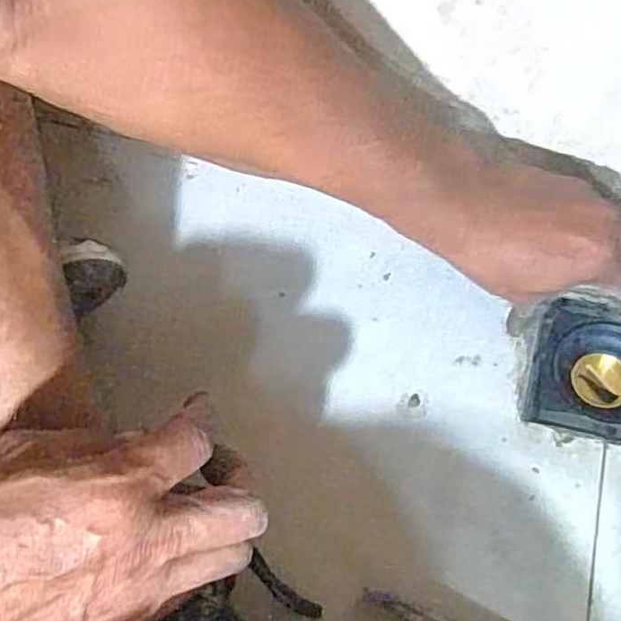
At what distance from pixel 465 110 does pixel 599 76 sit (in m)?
0.082

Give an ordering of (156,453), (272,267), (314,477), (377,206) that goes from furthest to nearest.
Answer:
(272,267) → (314,477) → (377,206) → (156,453)

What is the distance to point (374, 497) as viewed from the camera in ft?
1.382

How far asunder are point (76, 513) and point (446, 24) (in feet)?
1.046

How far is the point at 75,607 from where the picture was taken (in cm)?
28.4

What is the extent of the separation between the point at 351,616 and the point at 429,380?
0.514 ft

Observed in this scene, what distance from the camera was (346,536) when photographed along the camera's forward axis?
0.409 meters

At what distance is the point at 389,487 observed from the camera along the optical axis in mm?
424

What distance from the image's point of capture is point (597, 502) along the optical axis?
0.406 metres

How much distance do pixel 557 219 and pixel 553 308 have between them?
0.104 meters

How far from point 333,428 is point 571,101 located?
249mm

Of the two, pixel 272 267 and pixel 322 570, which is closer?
pixel 322 570

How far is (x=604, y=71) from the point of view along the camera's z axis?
0.399 meters

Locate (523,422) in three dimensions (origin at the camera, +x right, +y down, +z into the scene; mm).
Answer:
(137, 72, 438)

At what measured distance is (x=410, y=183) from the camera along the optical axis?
0.364 m

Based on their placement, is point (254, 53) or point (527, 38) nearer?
point (254, 53)

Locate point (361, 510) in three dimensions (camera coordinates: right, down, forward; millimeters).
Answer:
(31, 121, 417)

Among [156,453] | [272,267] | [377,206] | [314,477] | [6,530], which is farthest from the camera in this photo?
[272,267]

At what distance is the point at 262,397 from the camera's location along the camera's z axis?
45.9 cm

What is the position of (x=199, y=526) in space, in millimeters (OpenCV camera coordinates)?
(-47, 93, 300)

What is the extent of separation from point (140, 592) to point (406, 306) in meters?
0.266

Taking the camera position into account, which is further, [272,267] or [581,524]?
[272,267]

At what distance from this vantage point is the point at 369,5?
40.9cm
